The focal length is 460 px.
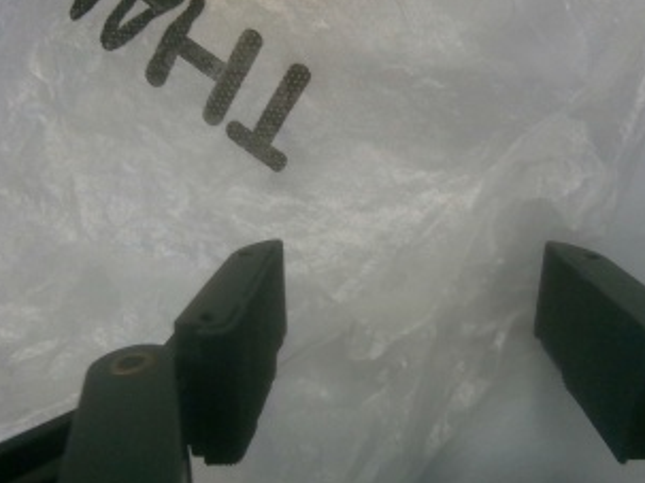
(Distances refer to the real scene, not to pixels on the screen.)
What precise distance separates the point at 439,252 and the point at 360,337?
29mm

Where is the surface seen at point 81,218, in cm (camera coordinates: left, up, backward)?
(7.3, 0.7, -15.0)

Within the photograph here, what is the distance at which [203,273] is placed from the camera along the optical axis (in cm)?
13.1

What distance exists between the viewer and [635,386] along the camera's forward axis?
0.066 m

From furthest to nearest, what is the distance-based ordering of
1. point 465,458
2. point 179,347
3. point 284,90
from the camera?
1. point 284,90
2. point 465,458
3. point 179,347

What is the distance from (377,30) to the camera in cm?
14.1

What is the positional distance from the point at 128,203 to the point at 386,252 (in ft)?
0.260

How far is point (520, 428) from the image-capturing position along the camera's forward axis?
0.112 metres

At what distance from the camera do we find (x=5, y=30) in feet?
0.622

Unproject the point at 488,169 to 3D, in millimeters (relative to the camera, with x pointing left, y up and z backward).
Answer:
(-45, 20, -122)

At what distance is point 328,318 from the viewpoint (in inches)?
4.55

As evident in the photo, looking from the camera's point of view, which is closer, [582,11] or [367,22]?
[582,11]

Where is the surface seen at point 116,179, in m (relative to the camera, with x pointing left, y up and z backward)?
(0.066, 0.020, -0.157)

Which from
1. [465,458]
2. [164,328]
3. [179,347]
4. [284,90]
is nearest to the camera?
[179,347]

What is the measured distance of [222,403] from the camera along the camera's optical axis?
0.072 meters

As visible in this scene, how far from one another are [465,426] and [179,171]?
108mm

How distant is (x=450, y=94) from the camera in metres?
0.128

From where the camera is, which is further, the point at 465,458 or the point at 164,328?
the point at 164,328

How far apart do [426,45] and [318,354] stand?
9.4cm

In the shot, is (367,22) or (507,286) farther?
(367,22)

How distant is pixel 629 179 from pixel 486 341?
0.198 ft

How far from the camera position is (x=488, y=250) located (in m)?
0.112

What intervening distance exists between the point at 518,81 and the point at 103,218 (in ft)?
0.421
